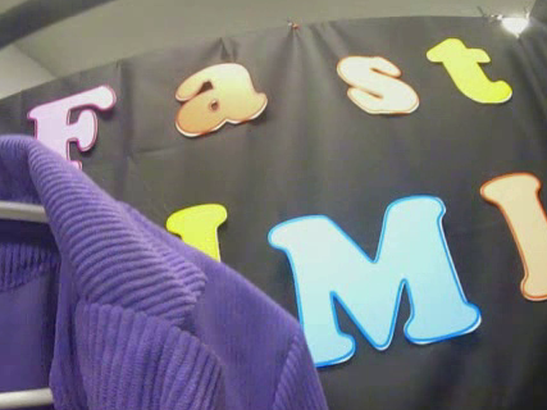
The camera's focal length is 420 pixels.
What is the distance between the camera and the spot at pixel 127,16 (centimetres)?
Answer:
213 cm, roughly.
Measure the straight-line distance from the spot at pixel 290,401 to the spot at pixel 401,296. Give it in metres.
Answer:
Estimated: 0.58 m.
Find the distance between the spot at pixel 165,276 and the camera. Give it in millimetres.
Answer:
I'd estimate 124 mm.
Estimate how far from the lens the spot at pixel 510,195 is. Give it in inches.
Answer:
It's roughly 31 in from the lens.
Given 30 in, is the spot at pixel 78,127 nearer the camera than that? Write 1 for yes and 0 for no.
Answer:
0
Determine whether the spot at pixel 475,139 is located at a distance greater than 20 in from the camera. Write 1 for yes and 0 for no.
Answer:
1
